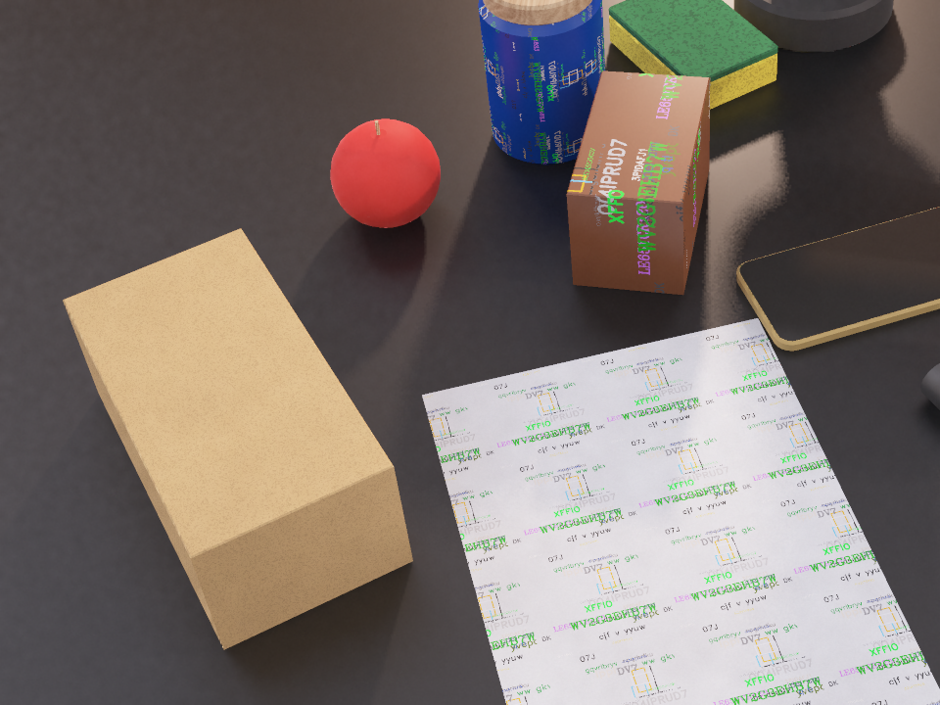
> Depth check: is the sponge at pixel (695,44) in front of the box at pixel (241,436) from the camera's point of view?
no
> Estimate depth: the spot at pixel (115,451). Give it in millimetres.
Measured from the camera, the spot at pixel (115,451) is 991 millimeters away.
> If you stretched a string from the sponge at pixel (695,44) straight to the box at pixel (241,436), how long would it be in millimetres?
The actual distance between the sponge at pixel (695,44) and the box at pixel (241,436) is close to 472 millimeters.
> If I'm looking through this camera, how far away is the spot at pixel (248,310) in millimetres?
From the viewpoint of this photo, the spot at pixel (248,310) is 943 millimeters away.
